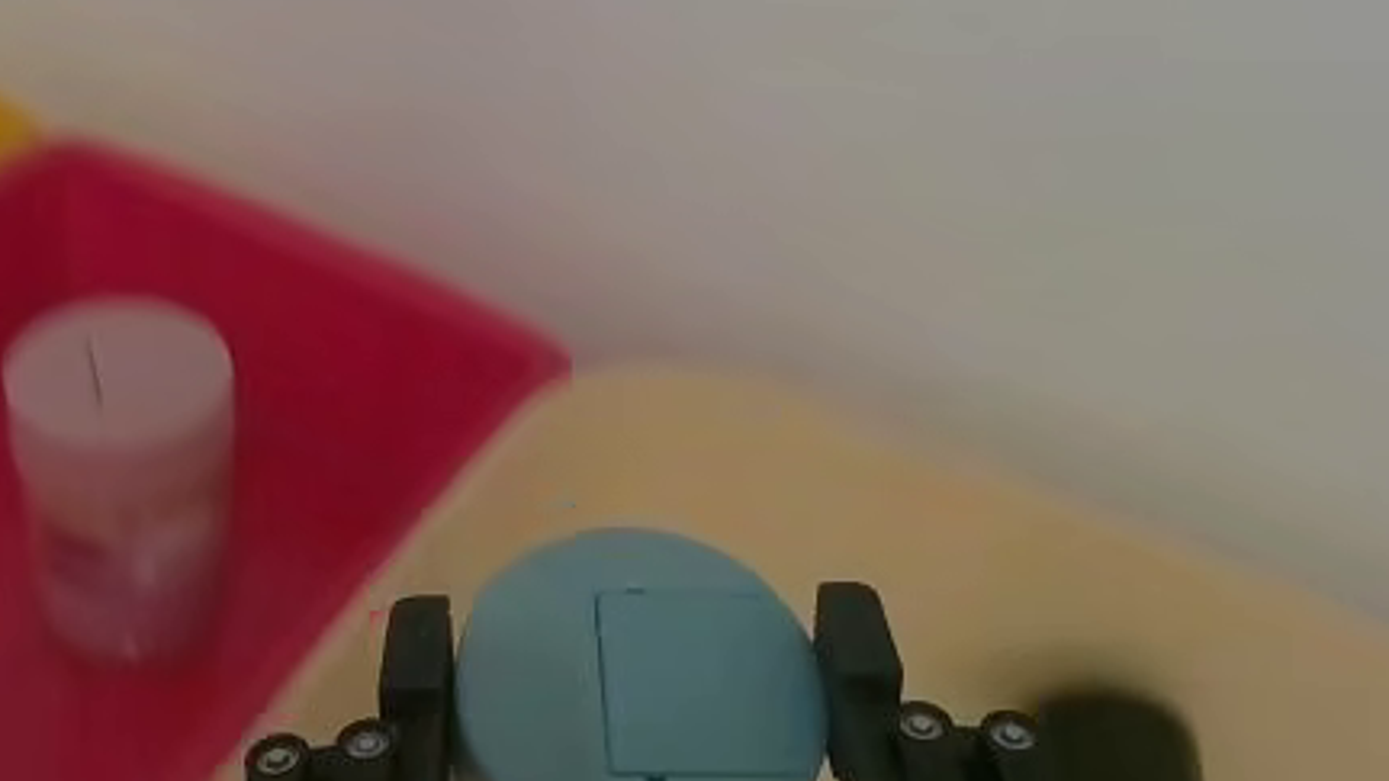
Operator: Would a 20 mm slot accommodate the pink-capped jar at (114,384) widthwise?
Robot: No
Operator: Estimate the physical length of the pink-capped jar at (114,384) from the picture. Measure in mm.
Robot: Around 89 mm, longest side.
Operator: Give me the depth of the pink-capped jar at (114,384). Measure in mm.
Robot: Maybe 283 mm.
